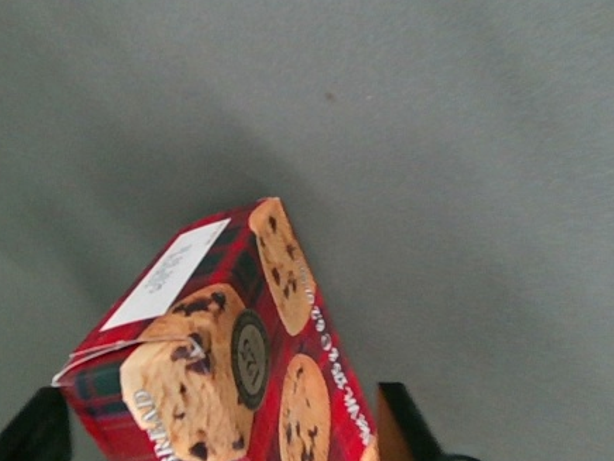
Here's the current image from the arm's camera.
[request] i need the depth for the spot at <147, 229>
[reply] about 20.7 cm
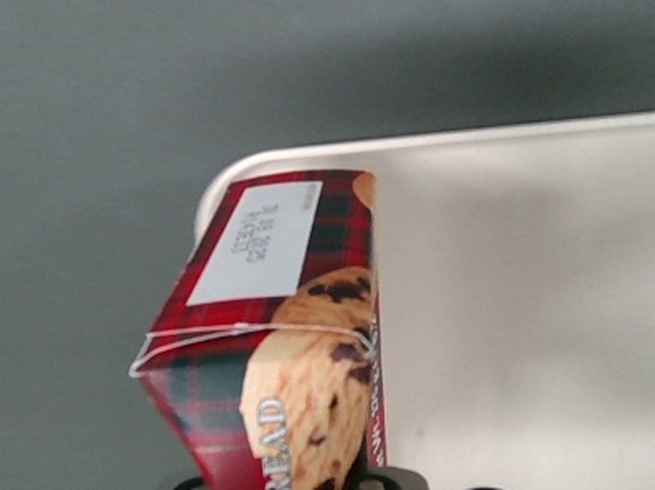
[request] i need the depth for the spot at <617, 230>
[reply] about 22.6 cm
